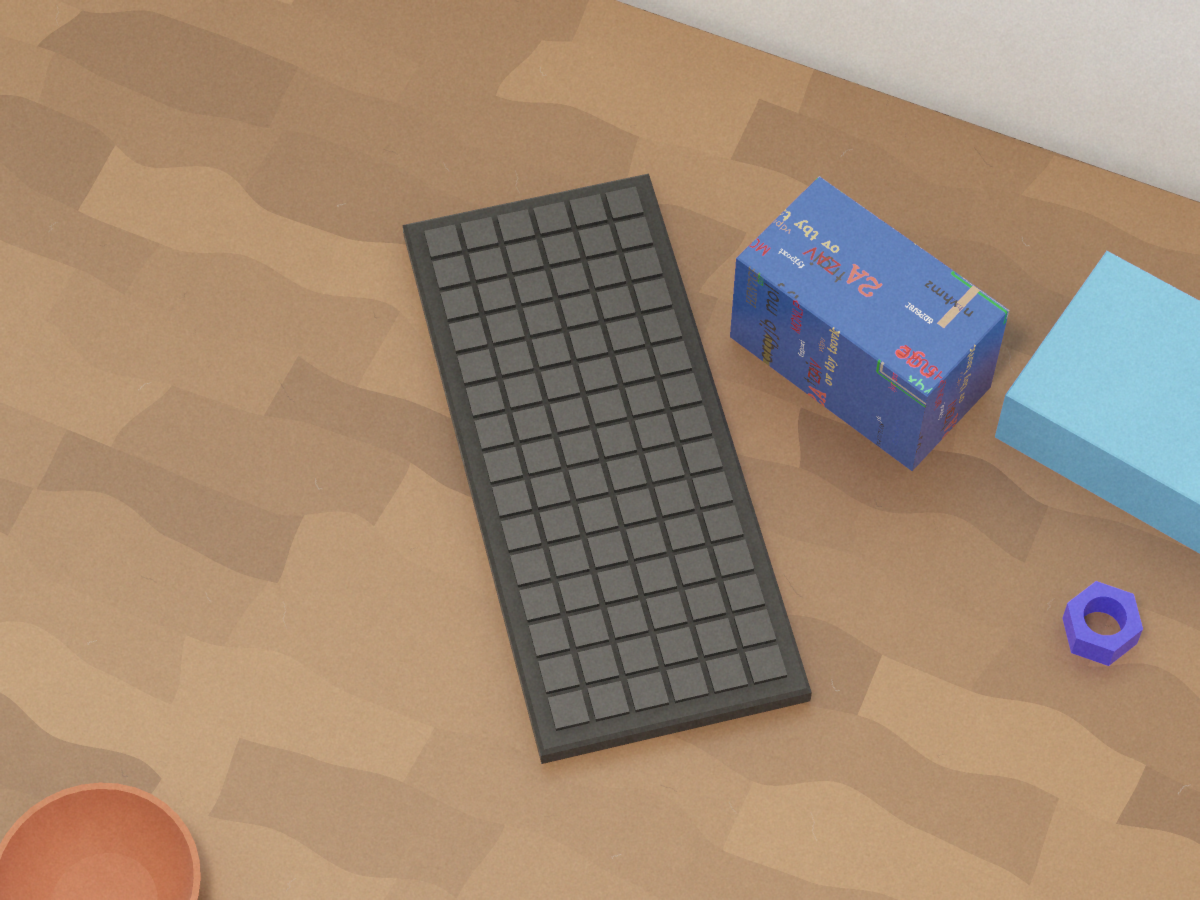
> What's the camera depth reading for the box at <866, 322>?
1.35 m
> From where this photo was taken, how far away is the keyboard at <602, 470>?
1.38 m
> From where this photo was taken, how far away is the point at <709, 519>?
1.36 m
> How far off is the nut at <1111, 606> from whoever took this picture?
1.35 m
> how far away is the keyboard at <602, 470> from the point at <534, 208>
0.16 m
